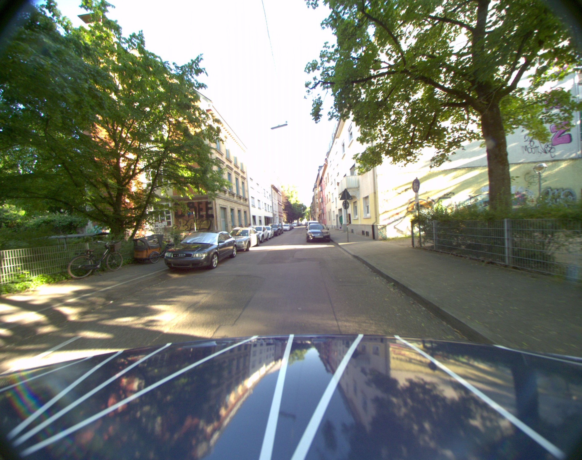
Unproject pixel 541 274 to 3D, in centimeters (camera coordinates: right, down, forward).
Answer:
(519, 88, 426)

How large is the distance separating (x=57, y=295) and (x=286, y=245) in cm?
1106

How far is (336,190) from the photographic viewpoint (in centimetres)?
2817

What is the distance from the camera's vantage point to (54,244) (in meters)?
8.04

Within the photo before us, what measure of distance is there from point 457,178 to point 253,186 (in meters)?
24.8

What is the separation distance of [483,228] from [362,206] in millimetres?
11107

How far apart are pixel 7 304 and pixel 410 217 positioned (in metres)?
16.0

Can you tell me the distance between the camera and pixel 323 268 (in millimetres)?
7551

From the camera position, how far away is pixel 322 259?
939 cm

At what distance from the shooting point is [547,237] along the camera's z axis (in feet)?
13.1

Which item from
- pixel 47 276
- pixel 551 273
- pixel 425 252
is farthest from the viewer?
pixel 425 252

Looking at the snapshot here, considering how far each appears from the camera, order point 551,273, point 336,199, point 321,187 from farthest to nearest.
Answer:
1. point 321,187
2. point 336,199
3. point 551,273

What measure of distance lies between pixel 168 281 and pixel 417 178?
13.5 metres

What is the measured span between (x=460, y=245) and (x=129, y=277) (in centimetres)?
1148

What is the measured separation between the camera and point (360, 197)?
16.3m

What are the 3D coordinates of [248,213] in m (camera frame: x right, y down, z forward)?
(-5.76, -2.38, 26.73)

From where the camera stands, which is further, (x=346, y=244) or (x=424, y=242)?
(x=346, y=244)

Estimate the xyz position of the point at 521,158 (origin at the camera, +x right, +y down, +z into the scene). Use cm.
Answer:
(1309, -418, 1169)

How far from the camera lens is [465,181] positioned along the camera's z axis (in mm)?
11851

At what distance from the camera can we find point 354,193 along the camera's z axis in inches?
654

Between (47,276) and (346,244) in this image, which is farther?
(346,244)

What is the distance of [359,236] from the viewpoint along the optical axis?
16671 mm

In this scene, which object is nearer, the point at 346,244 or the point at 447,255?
the point at 447,255
